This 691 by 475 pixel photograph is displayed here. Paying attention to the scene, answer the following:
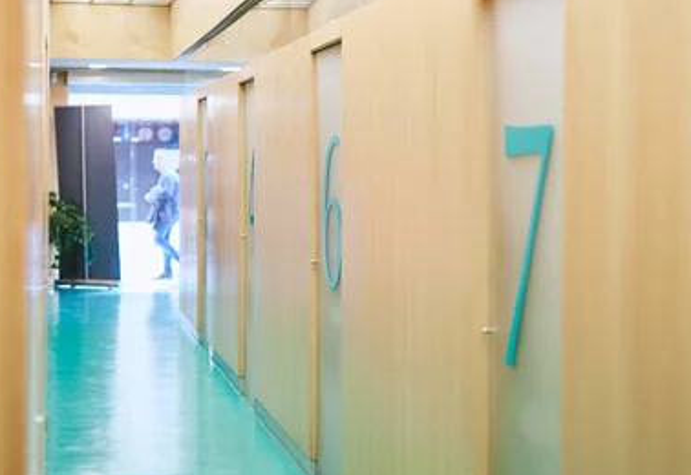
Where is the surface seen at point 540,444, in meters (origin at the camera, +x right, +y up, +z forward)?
(0.72, -0.76, 4.33)

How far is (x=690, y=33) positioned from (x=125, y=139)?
70.4 ft

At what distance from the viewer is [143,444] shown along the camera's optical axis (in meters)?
8.75

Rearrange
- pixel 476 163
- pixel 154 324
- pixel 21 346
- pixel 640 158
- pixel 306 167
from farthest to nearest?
pixel 154 324, pixel 306 167, pixel 476 163, pixel 640 158, pixel 21 346

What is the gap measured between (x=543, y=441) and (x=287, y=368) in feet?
14.6

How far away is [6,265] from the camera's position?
195 cm

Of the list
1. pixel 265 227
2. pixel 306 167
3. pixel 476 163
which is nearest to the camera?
pixel 476 163

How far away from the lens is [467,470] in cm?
489

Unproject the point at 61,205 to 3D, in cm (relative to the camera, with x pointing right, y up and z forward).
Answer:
(-465, 52, 1897)

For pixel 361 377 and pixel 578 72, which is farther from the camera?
pixel 361 377

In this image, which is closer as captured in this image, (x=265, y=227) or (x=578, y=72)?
(x=578, y=72)

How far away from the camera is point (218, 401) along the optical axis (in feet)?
34.4

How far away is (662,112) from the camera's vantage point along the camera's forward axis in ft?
10.4

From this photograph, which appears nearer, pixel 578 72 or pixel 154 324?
pixel 578 72

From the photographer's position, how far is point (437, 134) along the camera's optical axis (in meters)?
5.14

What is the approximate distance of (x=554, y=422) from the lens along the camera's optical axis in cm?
420

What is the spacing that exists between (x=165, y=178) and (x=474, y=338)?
1720 cm

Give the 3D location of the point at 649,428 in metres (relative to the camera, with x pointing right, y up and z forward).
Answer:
(0.85, -0.53, 3.29)

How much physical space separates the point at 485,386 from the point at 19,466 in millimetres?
2991

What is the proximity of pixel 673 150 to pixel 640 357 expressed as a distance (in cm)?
61

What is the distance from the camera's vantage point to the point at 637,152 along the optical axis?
10.9 feet

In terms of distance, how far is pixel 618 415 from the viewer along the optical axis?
3.47 m

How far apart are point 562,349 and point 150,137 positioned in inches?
812
